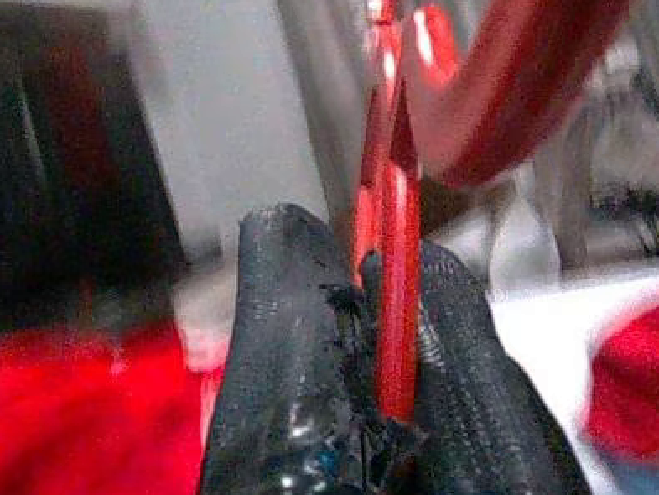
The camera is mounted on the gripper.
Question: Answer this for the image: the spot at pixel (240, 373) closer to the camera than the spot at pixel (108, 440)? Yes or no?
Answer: Yes

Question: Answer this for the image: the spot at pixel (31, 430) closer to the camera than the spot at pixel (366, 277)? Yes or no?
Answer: No

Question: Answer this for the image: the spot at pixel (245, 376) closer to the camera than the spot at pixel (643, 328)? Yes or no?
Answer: Yes

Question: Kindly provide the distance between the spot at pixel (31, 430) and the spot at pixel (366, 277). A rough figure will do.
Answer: 480mm

